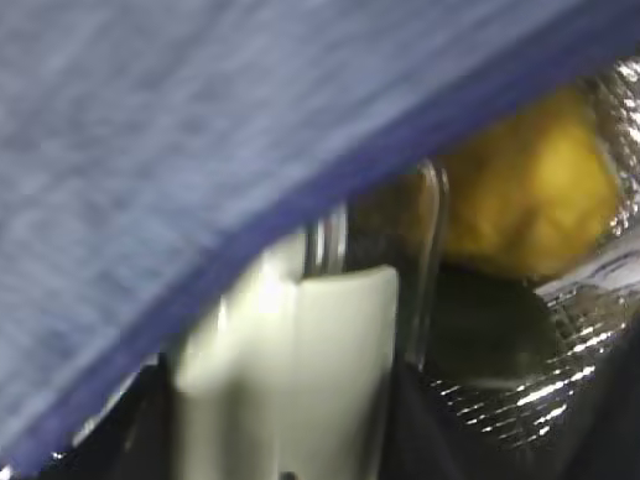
| gap fingertips the lunch box at x=279, y=417 | 2.6 cm |
